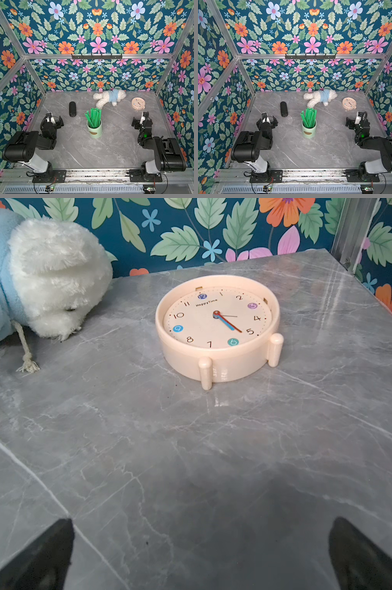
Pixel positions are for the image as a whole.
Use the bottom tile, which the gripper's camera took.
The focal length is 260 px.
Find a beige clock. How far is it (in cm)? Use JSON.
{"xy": [218, 327], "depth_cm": 24.8}
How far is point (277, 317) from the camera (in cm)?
23.8
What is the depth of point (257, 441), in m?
0.204
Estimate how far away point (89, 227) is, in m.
0.363
